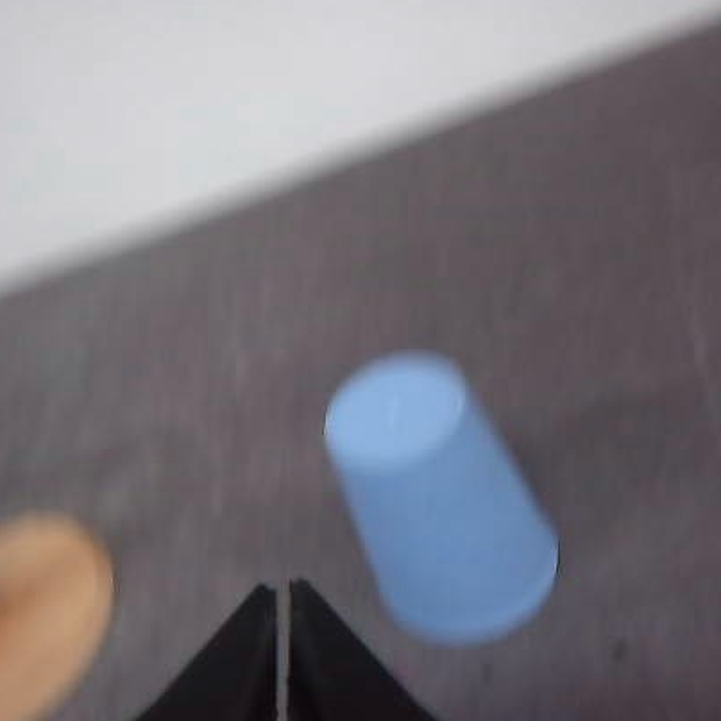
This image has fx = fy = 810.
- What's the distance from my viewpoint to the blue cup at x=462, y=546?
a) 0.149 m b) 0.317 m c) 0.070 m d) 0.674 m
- b
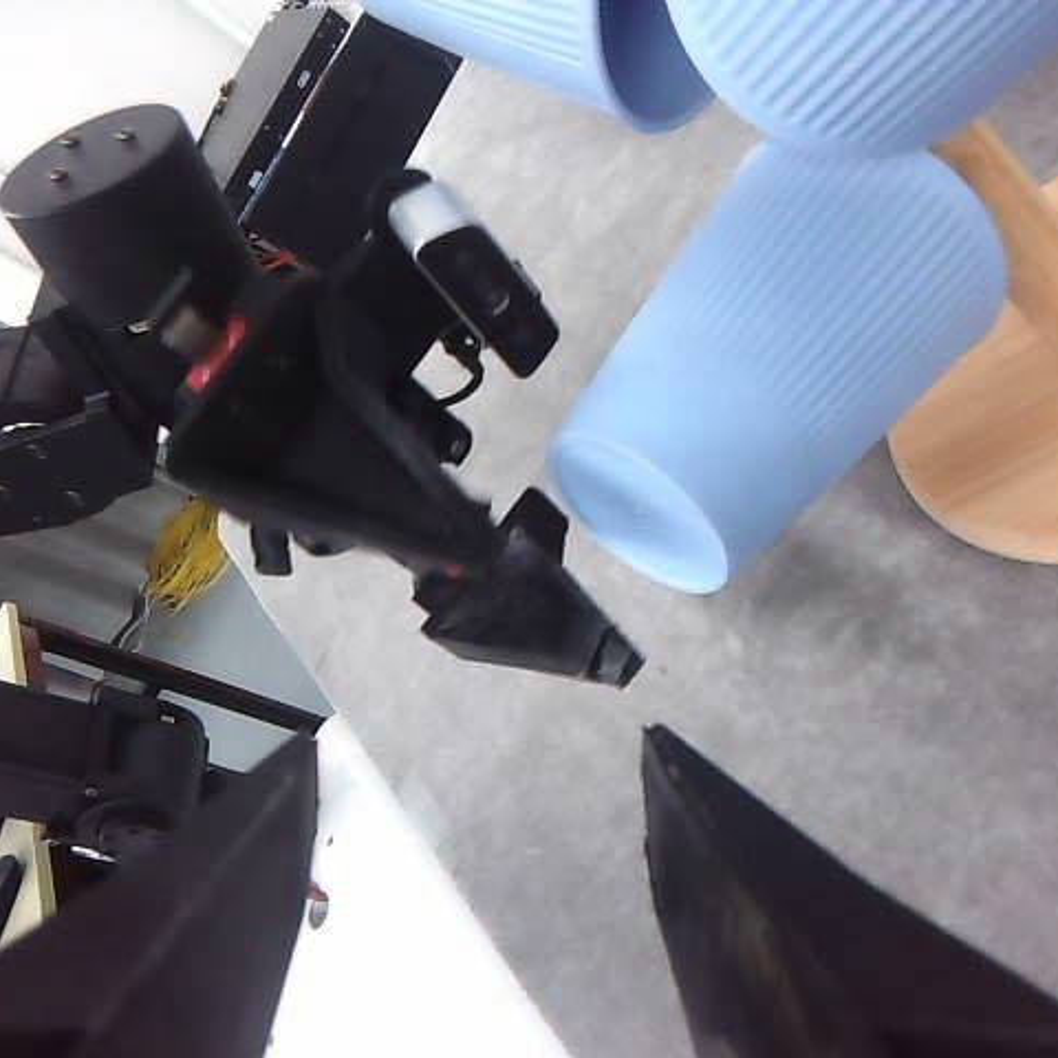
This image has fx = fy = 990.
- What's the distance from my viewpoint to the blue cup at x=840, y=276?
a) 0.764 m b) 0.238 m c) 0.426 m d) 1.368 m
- b
